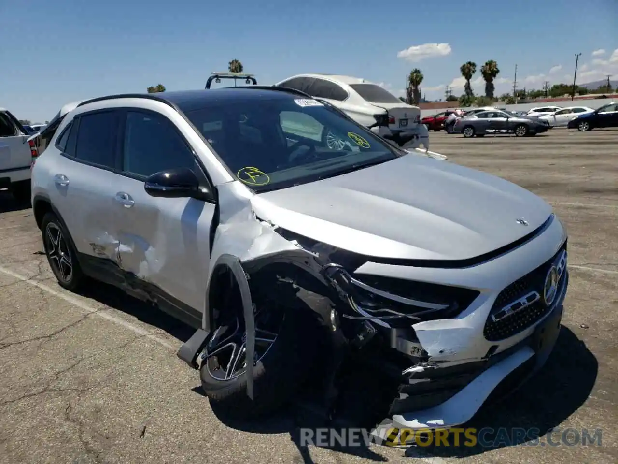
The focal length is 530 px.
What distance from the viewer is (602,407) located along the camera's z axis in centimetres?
286

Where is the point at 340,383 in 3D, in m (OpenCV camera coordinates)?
(0.15, 0.74, 2.60)

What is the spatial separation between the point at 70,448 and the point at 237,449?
0.93 m

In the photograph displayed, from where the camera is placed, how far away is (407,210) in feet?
9.05

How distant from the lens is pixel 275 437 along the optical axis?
283 cm

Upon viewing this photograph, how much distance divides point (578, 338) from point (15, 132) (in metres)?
10.4

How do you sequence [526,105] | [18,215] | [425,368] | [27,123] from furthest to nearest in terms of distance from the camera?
[526,105]
[27,123]
[18,215]
[425,368]

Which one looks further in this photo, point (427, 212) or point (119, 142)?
point (119, 142)

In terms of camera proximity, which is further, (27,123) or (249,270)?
(27,123)

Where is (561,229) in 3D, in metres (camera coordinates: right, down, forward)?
(1.47, -0.02, 3.06)

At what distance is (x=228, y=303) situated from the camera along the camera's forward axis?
3102 millimetres

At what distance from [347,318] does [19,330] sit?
10.9 feet

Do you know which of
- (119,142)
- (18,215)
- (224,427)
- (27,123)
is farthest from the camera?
(27,123)

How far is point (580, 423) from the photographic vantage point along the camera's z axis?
9.01 ft

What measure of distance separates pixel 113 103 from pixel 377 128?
6841 millimetres

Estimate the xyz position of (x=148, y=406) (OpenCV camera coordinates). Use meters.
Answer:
(-0.97, 1.05, 3.19)

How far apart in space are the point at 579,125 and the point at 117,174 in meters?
29.2

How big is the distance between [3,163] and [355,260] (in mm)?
9588

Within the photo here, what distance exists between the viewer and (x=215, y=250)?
9.91ft

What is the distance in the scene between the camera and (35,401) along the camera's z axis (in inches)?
132

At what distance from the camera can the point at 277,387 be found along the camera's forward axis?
2764 millimetres

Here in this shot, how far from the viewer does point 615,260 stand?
17.2 ft

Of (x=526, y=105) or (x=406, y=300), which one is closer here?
(x=406, y=300)
